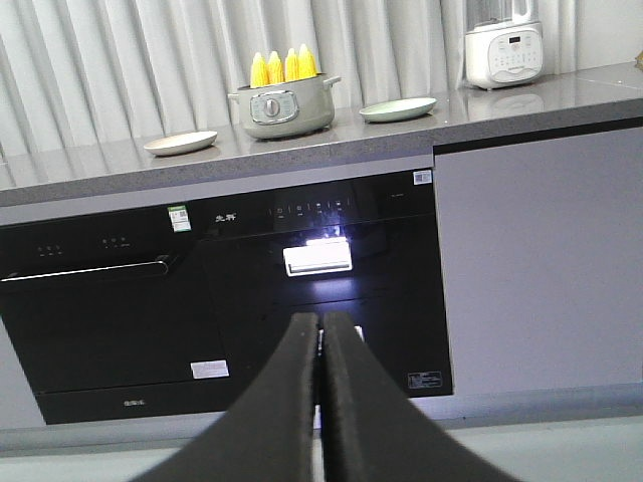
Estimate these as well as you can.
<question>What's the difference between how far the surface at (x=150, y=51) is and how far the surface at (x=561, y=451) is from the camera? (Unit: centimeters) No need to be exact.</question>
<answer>46 cm</answer>
